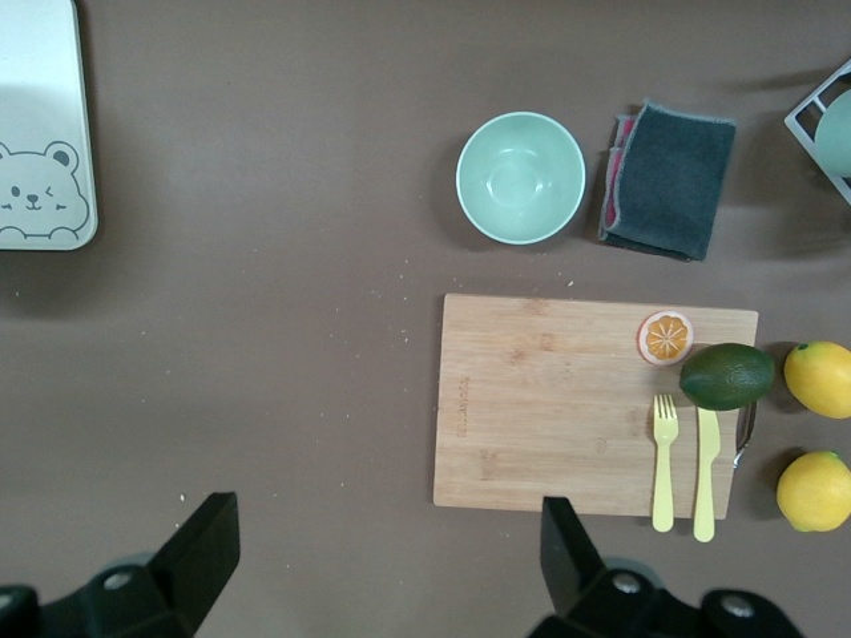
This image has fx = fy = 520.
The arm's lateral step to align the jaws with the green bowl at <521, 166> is 11 centimetres to the right.
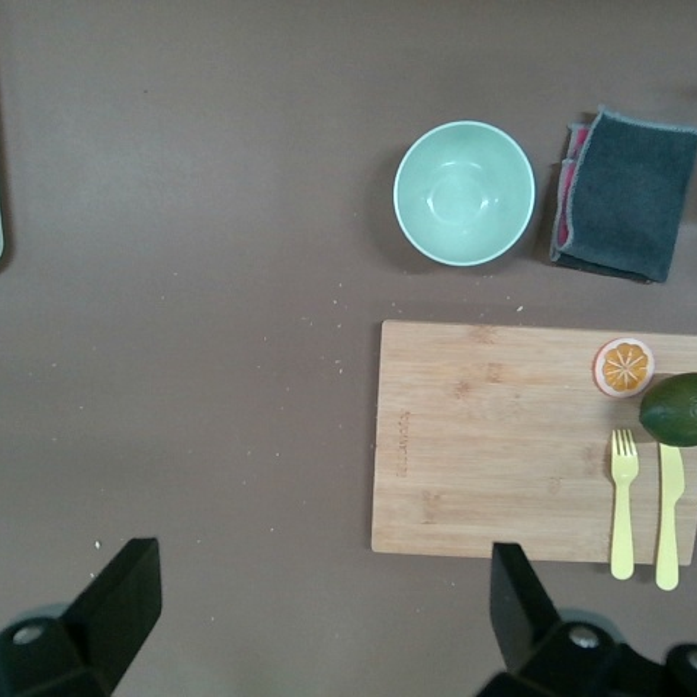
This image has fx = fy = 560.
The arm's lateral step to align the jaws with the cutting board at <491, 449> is 14 centimetres to the right.
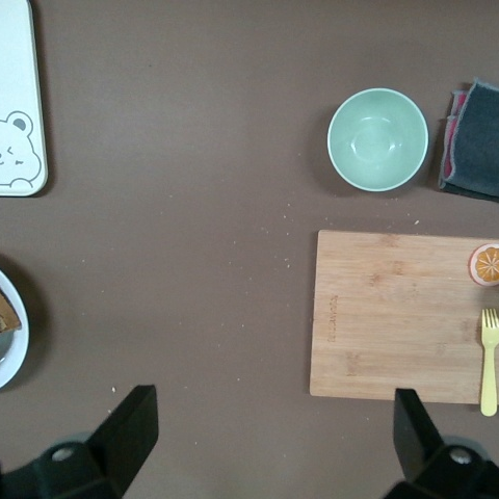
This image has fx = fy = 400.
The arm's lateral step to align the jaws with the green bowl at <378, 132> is 11 centimetres to the right.
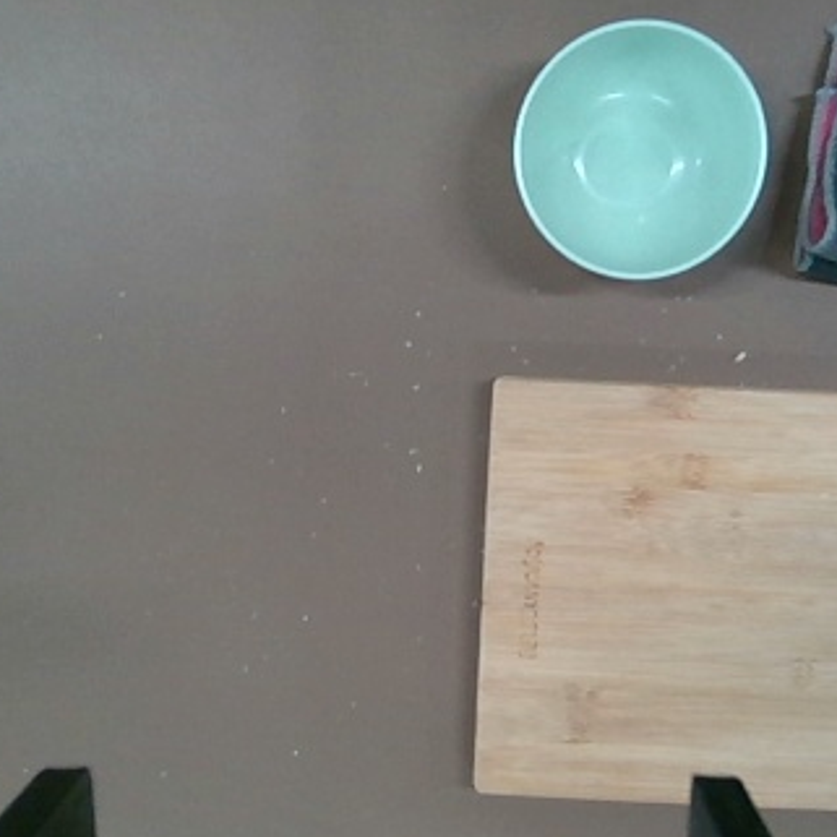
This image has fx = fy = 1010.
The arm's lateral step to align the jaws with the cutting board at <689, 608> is 14 centimetres to the right.
